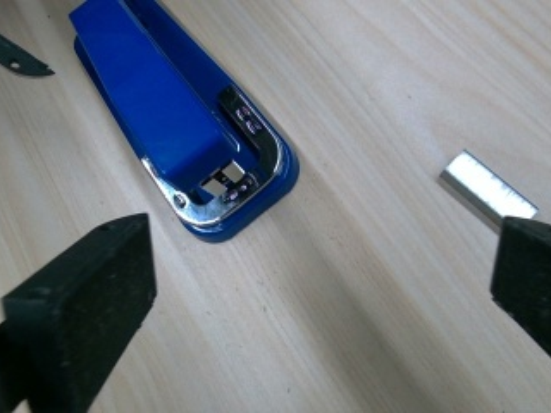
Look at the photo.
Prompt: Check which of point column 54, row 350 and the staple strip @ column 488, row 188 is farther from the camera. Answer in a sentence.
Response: Depth comparison of point column 54, row 350 and the staple strip @ column 488, row 188: the farther is the staple strip @ column 488, row 188.

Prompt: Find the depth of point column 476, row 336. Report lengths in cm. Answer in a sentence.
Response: The distance from the camera to point column 476, row 336 is 13.9cm.

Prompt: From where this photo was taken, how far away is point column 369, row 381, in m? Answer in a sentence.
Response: The distance from the camera to point column 369, row 381 is 0.144m.

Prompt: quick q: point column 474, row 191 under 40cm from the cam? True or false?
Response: true

